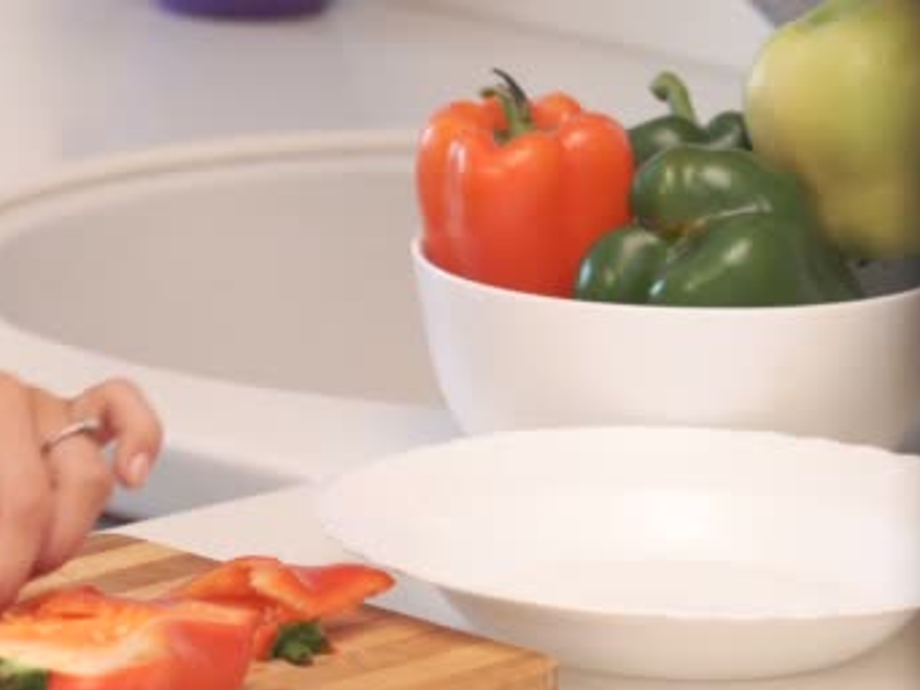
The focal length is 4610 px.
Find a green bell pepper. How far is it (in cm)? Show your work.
Pixel: (716, 238)
Opposite edges: (597, 241), (843, 260)
Size in the image = sqrt((843 - 597)^2 + (260 - 241)^2) = 247 px
True size ≈ 8.6 cm
Distance = focal length * true size / size in the image = 4610 * 8.6 / 247 = 160.5 cm
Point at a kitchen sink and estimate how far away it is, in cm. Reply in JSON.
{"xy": [222, 300], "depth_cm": 226.7}
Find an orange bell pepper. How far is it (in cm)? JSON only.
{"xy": [90, 677], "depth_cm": 130.6}
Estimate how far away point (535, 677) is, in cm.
139.7
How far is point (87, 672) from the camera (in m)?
1.311
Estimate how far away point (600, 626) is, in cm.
142.0
